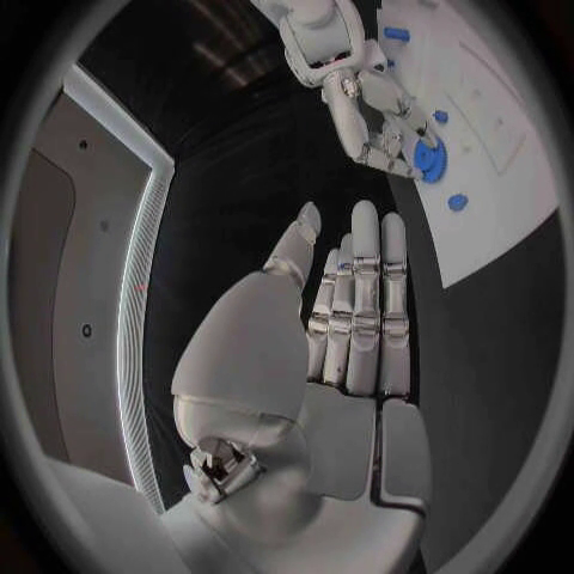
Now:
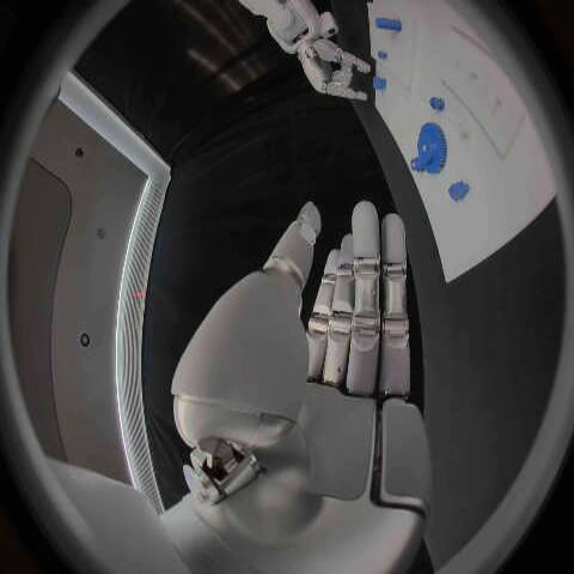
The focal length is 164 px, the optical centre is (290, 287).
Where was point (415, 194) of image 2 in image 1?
[416, 200]
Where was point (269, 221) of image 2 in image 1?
[272, 219]
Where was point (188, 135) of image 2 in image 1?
[192, 130]
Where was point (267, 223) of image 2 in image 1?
[269, 220]
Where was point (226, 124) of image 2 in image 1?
[230, 120]
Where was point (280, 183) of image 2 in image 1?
[283, 181]
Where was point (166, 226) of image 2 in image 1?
[169, 220]
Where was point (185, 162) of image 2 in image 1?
[189, 156]
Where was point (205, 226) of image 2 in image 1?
[207, 222]
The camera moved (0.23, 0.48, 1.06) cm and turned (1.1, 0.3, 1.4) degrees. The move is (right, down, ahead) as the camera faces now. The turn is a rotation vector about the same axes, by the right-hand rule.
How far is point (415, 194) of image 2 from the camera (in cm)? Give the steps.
Match in image 1: (416, 200)
Lens distortion: too large to triangulate
Estimated depth ≈ 23.2 cm
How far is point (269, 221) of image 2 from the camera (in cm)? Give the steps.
Match in image 1: (272, 219)
Lens distortion: too large to triangulate
Estimated depth ≈ 77.6 cm
